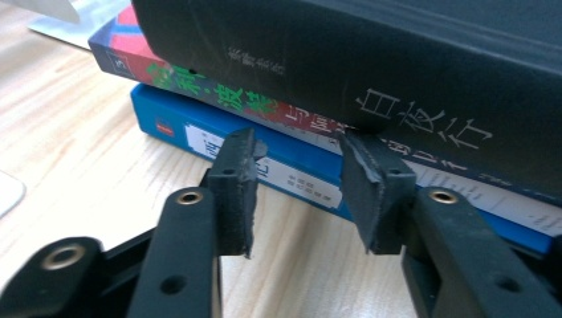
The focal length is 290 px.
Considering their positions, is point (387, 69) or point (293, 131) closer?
point (387, 69)

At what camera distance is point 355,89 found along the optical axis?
8.0cm

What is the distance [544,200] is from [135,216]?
0.173m

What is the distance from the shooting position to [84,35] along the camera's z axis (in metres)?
0.227

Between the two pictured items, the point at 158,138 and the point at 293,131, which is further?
the point at 158,138

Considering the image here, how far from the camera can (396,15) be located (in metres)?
0.067

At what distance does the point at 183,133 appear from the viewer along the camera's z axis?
0.499 feet

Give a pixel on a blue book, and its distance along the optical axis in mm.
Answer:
[165,115], 148 mm

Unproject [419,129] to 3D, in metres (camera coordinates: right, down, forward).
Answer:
(0.039, -0.009, 0.081)

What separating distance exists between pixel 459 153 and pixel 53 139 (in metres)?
0.203

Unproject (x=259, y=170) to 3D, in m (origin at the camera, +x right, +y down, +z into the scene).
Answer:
(-0.011, 0.005, 0.145)

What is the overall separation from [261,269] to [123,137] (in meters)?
0.114

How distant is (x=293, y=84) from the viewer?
0.092m

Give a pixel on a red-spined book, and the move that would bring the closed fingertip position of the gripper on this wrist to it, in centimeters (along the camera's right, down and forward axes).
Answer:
(199, 82), offset (-4.4, -3.4, 0.9)

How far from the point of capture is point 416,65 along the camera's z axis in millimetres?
68

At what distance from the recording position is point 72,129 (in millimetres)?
172

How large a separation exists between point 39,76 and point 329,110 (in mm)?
219

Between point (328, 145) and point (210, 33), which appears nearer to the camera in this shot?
point (210, 33)

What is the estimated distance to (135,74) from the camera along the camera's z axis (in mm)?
129
